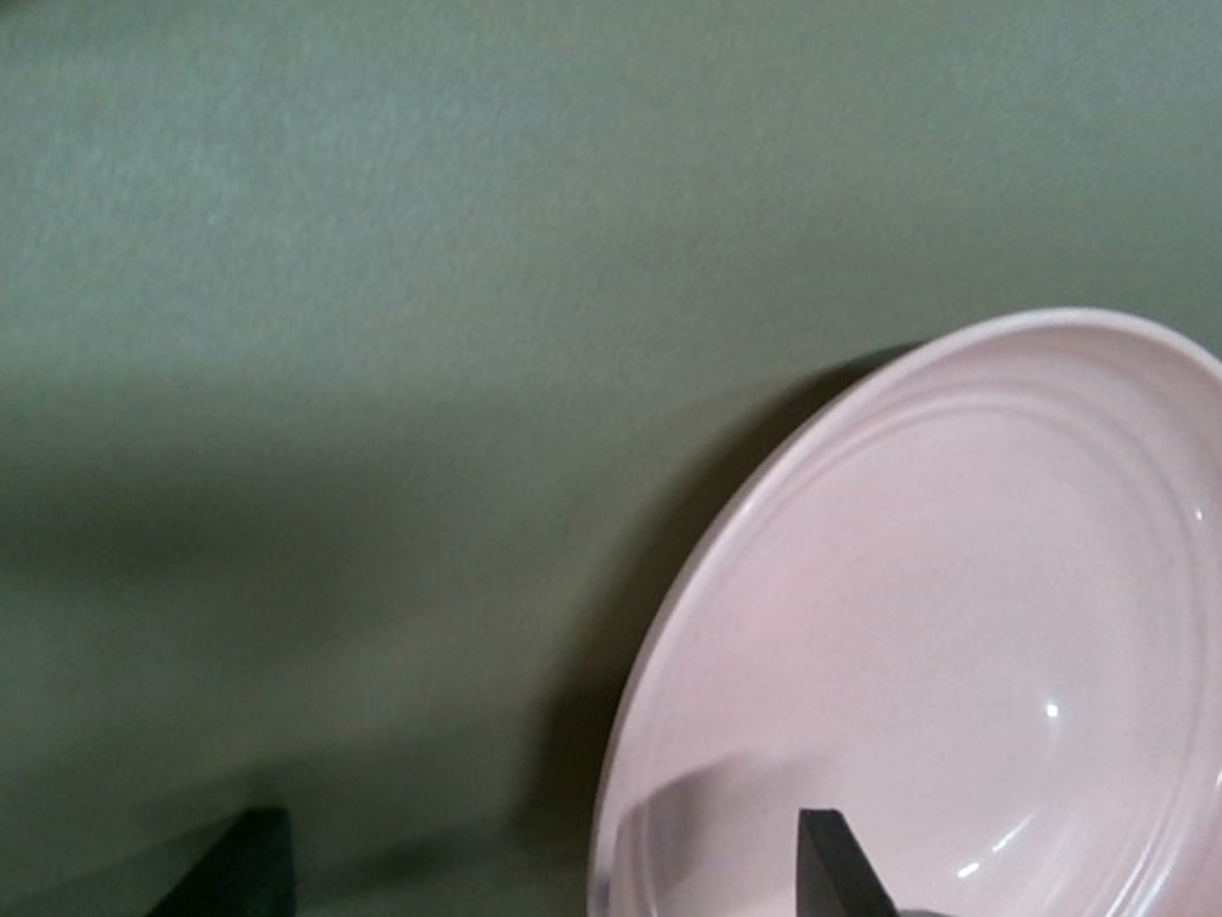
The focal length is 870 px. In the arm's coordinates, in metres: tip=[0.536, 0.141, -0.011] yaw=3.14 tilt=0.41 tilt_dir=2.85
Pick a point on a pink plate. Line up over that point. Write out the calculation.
Pink plate: pixel (971, 674)
Spot straight below the gripper: (545, 829)
Error right in the picture ≈ 0.101 m
Error up in the picture ≈ 0.015 m
Picture right, in the arm's axes = (cos(yaw), sin(yaw)) = (cos(3.14), sin(3.14)) = (-1.000, 0.002)
Picture up, in the arm's axes = (-sin(yaw), cos(yaw)) = (-0.002, -1.000)
Move = error right × picture right + error up × picture up = 0.101 × (-1.000, 0.002) + 0.015 × (-0.002, -1.000) = (-0.101, -0.015) m
New position = tip + move = (0.536, 0.141) + (-0.101, -0.015) = (0.435, 0.126) m
Distance to move = √((-0.101)² + (-0.015)²) = 0.102 m
Lined up to begin with (within 0.02 m)? 0.102 ≥ 0.02, so no
